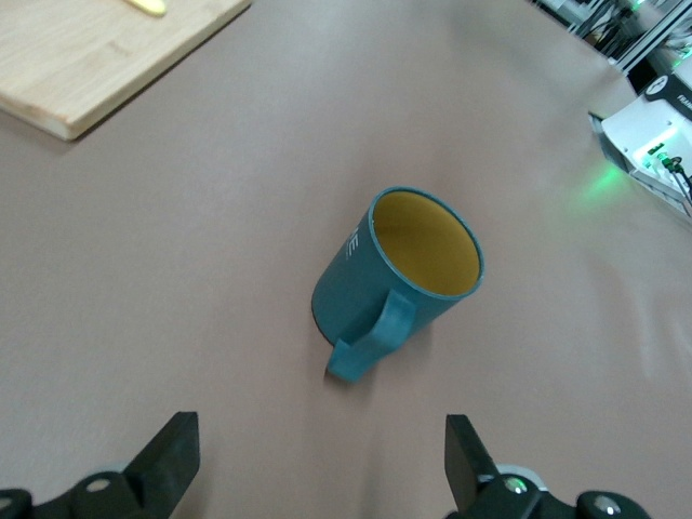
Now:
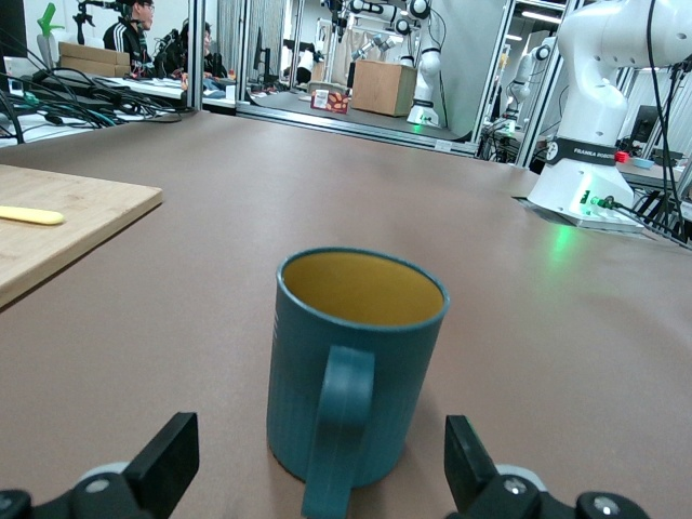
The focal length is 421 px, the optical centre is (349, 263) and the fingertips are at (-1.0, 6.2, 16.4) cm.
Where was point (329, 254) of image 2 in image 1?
[410, 194]
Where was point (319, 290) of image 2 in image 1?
[392, 222]
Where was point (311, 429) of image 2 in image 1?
[351, 321]
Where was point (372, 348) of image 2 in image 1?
[417, 302]
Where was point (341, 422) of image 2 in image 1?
[381, 342]
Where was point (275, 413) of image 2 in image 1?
[324, 291]
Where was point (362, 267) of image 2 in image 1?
[430, 211]
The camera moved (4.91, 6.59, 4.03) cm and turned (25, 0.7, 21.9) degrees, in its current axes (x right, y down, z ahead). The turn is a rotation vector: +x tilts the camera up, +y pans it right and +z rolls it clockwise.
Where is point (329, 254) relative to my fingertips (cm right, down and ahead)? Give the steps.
In image 1: (410, 194)
Lens distortion: small
Without the rotation = (410, 194) rotated by (-25, -0.7, -21.9) degrees = (411, 359)
Disparity in y = 359 - 254 = 105 px
Pixels from centre = 359 - 263 = 96 px
Depth = (focal length · move down - pixels from centre · move ahead) / disparity = (421 · 6.59 - 96 · 4.03) / 105 = (2774.39 - 386.88) / 105 = 2387.51 / 105 = 22.7 cm
Right of the camera = (x - centre x) · depth / focal length = (329 - 349) · 22.7 / 421 = -1.1 cm
Down from the camera = (y - centre y) · depth / focal length = (254 - 263) · 22.7 / 421 = -0.5 cm
From the fingertips = (right, down, depth) - fingertips = (-1.1, -0.5, 22.7) - (-1.0, 6.2, 16.4) = (-0.1, -6.7, 6.3) cm
Would the fingertips close on that exact spot? no
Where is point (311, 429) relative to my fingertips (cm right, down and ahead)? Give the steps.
In image 1: (351, 321)
Lens distortion: small
Without the rotation = (351, 321) rotated by (-25, -0.7, -21.9) degrees = (410, 524)
Disparity in x = 410 - 311 = 99 px
Pixels from centre = 410 - 349 = 61 px
Depth = (focal length · move right - pixels from centre · move ahead) / disparity = (421 · 4.91 - 61 · 4.03) / 99 = (2067.11 - 245.83) / 99 = 1821.28 / 99 = 18.4 cm
Right of the camera = (x - centre x) · depth / focal length = (311 - 349) · 18.4 / 421 = -1.7 cm
Down from the camera = (y - centre y) · depth / focal length = (429 - 263) · 18.4 / 421 = 7.3 cm
From the fingertips = (right, down, depth) - fingertips = (-1.7, 7.3, 18.4) - (-1.0, 6.2, 16.4) = (-0.7, 1.1, 2.0) cm
Would the fingertips close on that exact spot? no
